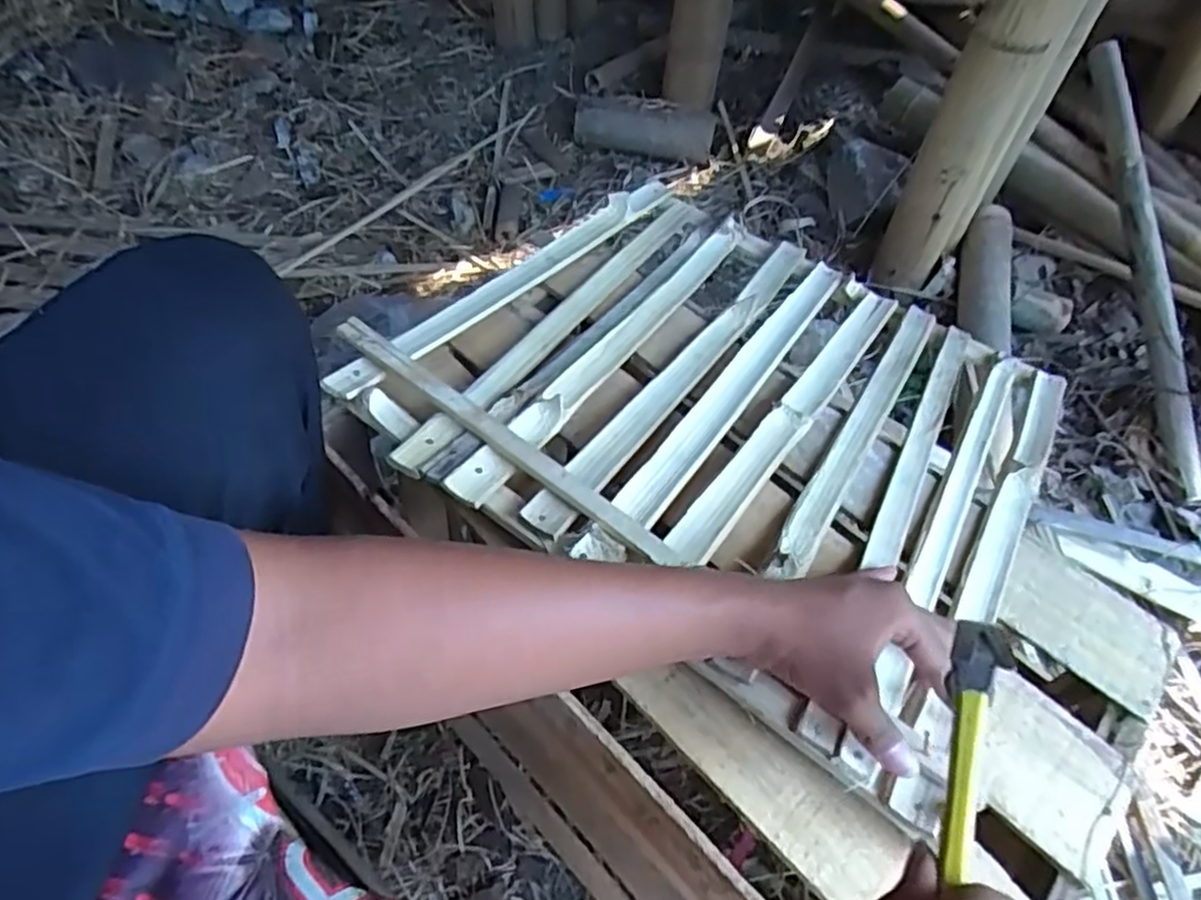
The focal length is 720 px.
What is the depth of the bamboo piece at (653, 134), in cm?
134.7
